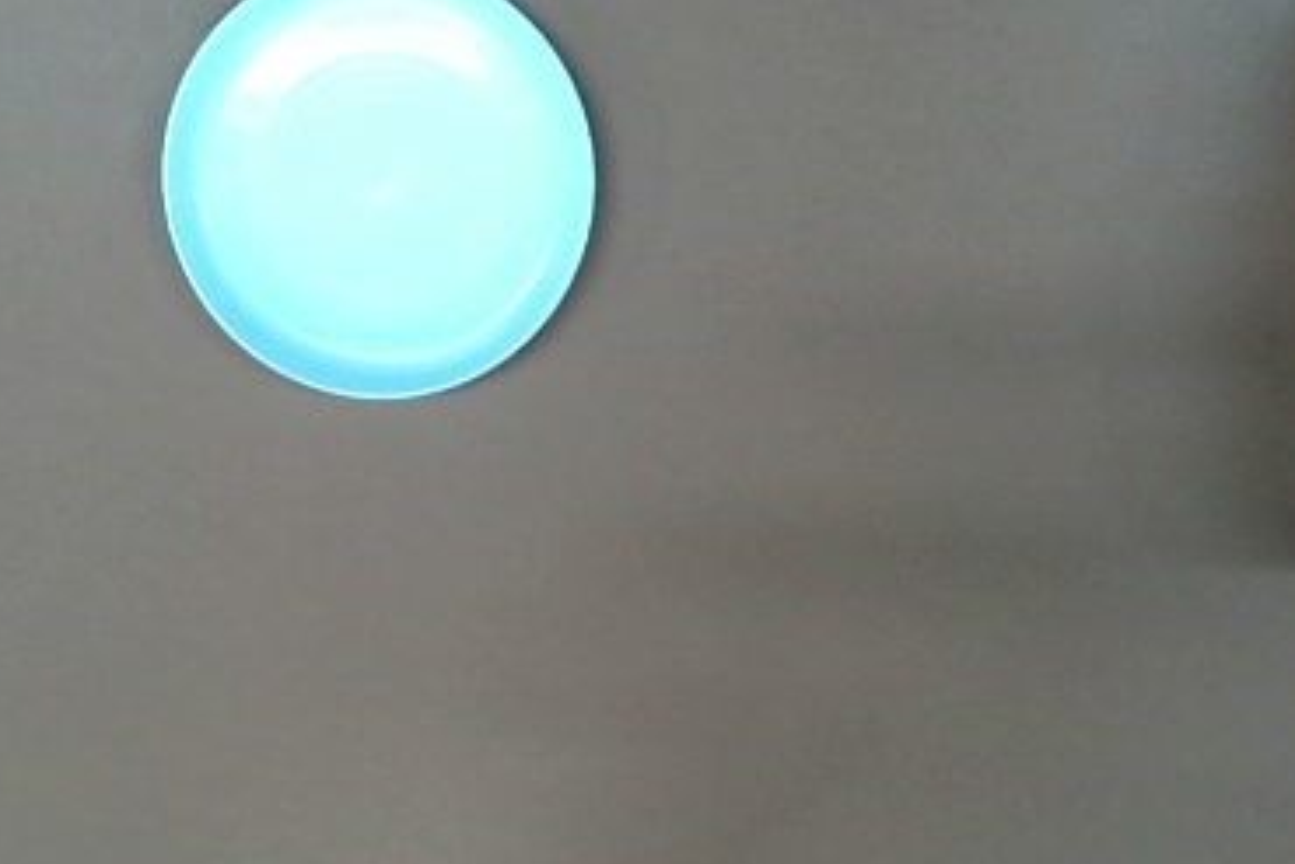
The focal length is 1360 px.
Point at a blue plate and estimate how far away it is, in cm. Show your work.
Location: (376, 148)
Opposite edges: (166, 176), (593, 176)
Span in the image = 593 − 166 = 427 px
True span ≈ 18.3 cm
Depth = focal length × true span / span in the image = 1360 × 18.3 / 427 = 58.3 cm
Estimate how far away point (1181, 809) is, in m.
0.628
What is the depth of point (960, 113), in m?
0.565
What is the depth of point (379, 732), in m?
0.651
